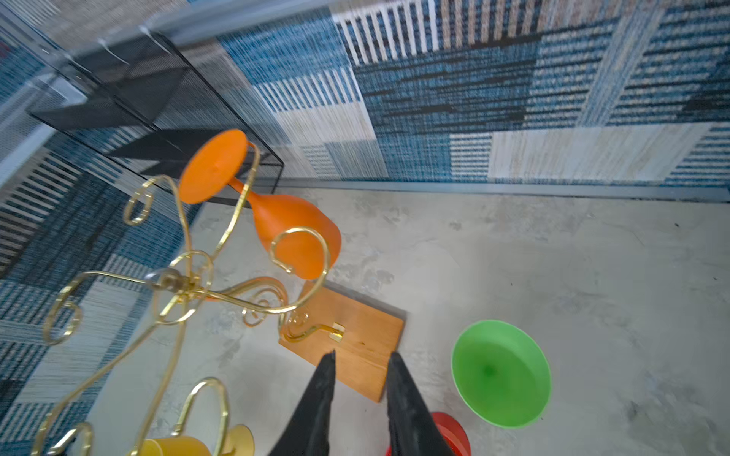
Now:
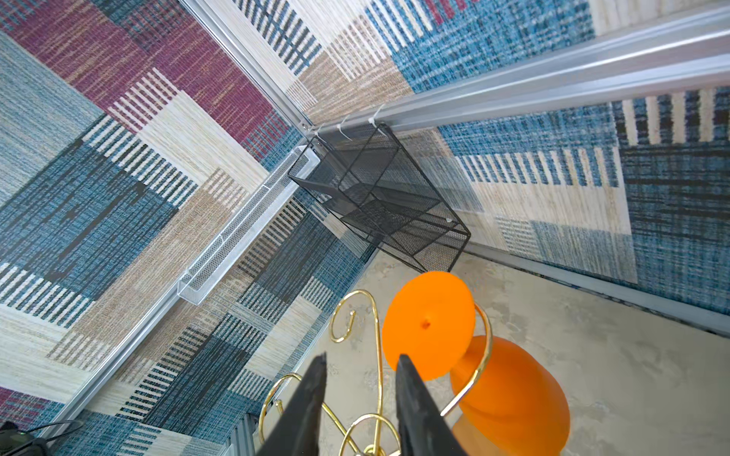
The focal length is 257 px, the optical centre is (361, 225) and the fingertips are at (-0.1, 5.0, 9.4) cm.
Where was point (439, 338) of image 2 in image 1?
[222, 174]
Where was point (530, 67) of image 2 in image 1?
out of view
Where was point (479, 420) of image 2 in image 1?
[267, 244]
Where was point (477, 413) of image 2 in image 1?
[266, 240]
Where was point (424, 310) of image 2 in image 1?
[214, 161]
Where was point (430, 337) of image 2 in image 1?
[217, 176]
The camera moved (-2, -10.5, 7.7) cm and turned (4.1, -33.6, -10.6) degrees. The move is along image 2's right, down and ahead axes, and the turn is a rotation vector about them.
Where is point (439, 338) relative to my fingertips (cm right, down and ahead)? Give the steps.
Match in image 1: (222, 174)
Lens distortion: small, but non-square pixels can throw off triangulation
Estimated depth ~ 16.7 cm
Right of the camera ~ 5.1 cm
Down from the camera ~ 6.9 cm
From the fingertips = (right, down, depth) - fingertips = (5.1, 6.9, 16.7) - (-0.1, 5.0, 9.4) = (5.2, 1.9, 7.3) cm
If I closed now, would that point be between the fingertips? no
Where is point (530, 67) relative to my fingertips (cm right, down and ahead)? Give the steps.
Match in image 1: out of view, so can't triangulate
Estimated depth ~ 20.9 cm
Right of the camera ~ 13.8 cm
Down from the camera ~ -12.1 cm
From the fingertips = (right, down, depth) - fingertips = (13.8, -12.1, 20.9) - (-0.1, 5.0, 9.4) = (13.9, -17.1, 11.5) cm
If I closed now, would that point be between the fingertips? no
